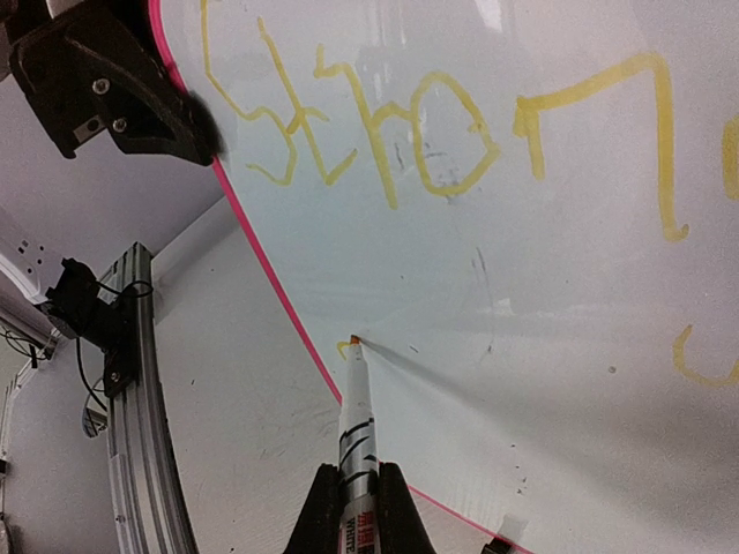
Could you estimate how far pixel (166, 61) is from the camera?
A) 16 inches B) 8 inches C) 4 inches D) 31 inches
C) 4 inches

What's the distance to pixel (223, 476) from the camera position?
A) 20 inches B) 13 inches
B) 13 inches

what depth is pixel (75, 436) at
A) 18 inches B) 40 inches C) 89 inches
A) 18 inches

Could you estimate how far pixel (274, 257) is from the camera?
A) 8 inches B) 5 inches
B) 5 inches

depth of pixel (412, 223)
A) 3 inches B) 6 inches
A) 3 inches

